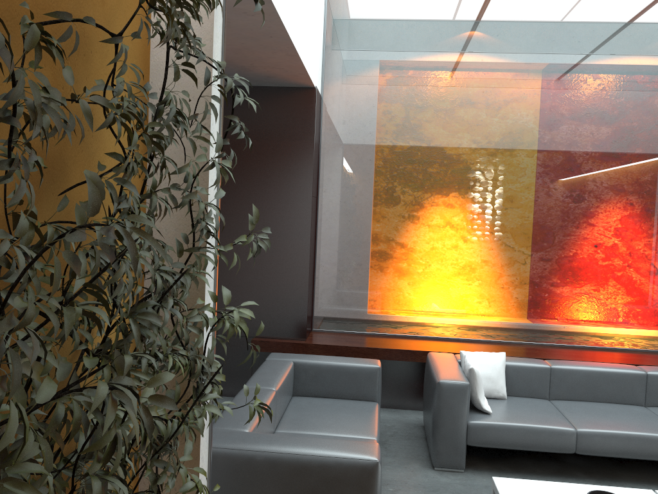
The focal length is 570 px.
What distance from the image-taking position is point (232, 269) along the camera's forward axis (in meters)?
5.49

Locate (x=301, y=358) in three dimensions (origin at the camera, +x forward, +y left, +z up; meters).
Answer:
(4.51, 0.22, -0.88)

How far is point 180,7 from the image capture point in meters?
1.39

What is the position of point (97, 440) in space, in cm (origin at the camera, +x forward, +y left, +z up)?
(99, 40, -34)

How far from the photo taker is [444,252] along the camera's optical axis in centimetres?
577

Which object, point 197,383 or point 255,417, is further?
point 255,417

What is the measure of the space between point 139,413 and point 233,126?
129 cm

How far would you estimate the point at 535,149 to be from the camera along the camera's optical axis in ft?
18.5

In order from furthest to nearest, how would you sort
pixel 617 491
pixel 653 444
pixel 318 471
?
pixel 653 444, pixel 617 491, pixel 318 471

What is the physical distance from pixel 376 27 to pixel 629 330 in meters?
3.92

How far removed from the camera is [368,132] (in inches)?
228

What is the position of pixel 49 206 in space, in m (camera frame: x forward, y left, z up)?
(1.59, 0.78, 0.11)

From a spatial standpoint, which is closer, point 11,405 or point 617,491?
point 11,405

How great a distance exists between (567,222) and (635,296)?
3.22ft

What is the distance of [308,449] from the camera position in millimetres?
2755

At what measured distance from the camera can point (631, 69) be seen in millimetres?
5528

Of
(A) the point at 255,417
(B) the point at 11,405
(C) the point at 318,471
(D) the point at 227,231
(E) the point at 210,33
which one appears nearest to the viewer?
(B) the point at 11,405

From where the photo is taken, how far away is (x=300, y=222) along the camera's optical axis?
213 inches

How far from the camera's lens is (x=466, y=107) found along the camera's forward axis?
18.7 feet

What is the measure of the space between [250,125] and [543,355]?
349 centimetres

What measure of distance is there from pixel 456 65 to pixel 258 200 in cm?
238

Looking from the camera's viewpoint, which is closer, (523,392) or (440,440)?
(440,440)

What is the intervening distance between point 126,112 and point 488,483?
350 cm
